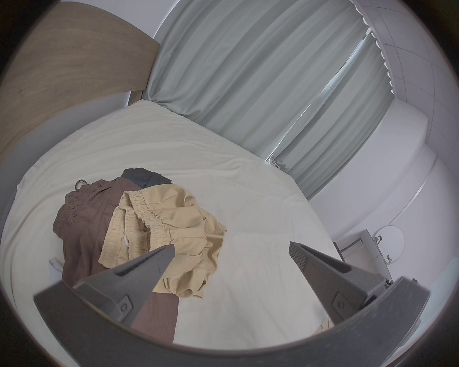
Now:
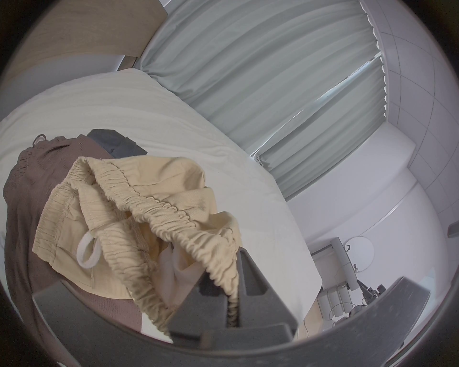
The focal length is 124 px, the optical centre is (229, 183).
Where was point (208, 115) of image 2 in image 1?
[219, 130]
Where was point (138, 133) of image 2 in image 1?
[161, 164]
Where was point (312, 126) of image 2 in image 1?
[321, 119]
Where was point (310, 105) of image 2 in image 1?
[315, 99]
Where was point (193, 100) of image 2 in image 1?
[202, 119]
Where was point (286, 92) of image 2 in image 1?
[288, 92]
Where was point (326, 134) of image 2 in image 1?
[338, 125]
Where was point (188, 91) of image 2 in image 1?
[196, 111]
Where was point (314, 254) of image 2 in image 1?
[345, 250]
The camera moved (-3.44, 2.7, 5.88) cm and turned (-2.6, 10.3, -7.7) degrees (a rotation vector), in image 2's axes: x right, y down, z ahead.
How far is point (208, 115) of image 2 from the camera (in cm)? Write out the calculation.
In image 1: (219, 130)
Lens distortion: too large to triangulate
Depth by eye ≈ 104.2 cm
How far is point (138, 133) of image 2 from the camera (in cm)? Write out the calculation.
In image 1: (161, 164)
Lens distortion: too large to triangulate
Depth by eye ≈ 32.2 cm
